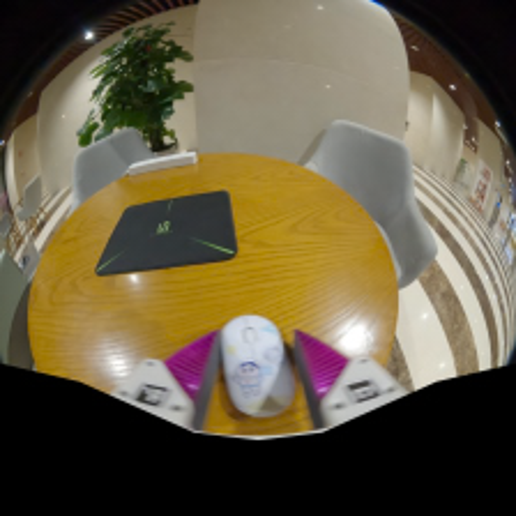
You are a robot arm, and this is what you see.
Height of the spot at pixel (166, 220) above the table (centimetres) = 0.0
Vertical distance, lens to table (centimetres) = 21.1
